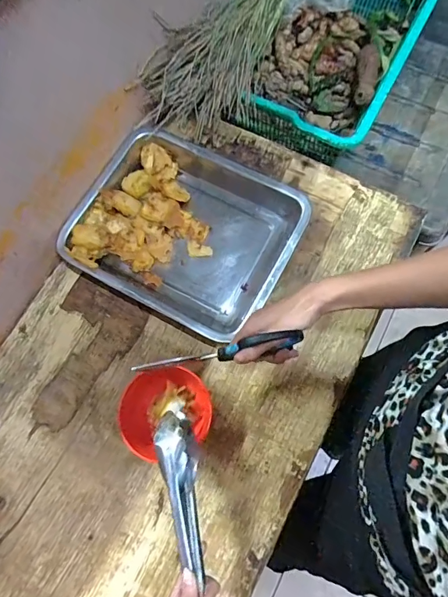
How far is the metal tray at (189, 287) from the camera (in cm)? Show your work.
Edge pixels: (94, 182), (278, 279)
True size ≈ 30.2 cm
Apparent size = √((278 − 94)² + (279 − 182)²) = 208 px
Focal length ≈ 410 px
Distance = focal length × true size ÷ apparent size = 410 × 30.2 ÷ 208 = 59.5 cm
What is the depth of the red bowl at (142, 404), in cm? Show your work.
Edge pixels: (156, 368), (156, 462)
True size ≈ 11.9 cm
Apparent size = 462 − 368 = 94 px
Distance = focal length × true size ÷ apparent size = 410 × 11.9 ÷ 94 = 51.9 cm
